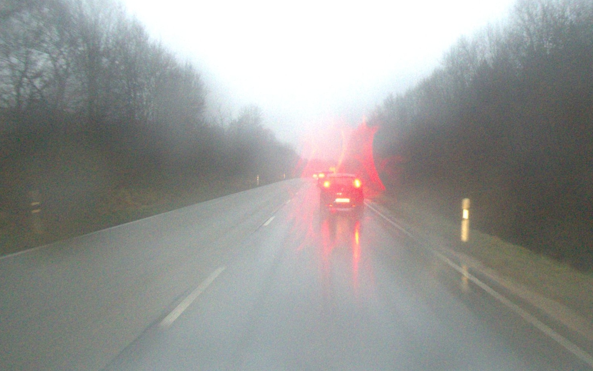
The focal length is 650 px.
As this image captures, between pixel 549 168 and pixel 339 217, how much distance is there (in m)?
7.51

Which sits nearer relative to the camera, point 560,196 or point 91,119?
point 560,196

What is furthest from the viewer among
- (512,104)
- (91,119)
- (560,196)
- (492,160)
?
(91,119)

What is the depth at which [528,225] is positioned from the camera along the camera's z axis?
72.5ft

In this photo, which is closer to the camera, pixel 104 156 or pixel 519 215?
pixel 519 215

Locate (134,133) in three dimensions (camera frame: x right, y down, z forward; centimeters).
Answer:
(-921, -284, 3738)

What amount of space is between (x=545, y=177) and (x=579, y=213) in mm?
1910

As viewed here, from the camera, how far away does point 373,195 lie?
924 inches

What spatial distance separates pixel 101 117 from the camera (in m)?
30.7

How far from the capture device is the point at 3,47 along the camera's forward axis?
23059 mm

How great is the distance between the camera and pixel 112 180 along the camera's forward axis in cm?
3176

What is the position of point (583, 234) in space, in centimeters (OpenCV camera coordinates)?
(839, 137, 1848)

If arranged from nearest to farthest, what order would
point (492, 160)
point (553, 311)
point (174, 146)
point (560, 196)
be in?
point (553, 311) < point (560, 196) < point (492, 160) < point (174, 146)

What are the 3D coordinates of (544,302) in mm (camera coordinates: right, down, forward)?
(3036, 1363, 7790)

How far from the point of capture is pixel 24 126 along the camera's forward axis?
79.4 feet

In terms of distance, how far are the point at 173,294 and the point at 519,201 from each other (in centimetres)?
1620

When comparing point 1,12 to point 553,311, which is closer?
point 553,311

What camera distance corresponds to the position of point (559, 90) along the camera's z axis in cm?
2256

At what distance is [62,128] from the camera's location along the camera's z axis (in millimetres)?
27169

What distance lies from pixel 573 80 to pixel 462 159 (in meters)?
8.74

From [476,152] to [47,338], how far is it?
86.4 feet

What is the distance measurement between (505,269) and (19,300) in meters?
6.97

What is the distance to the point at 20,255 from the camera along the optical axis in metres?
11.9
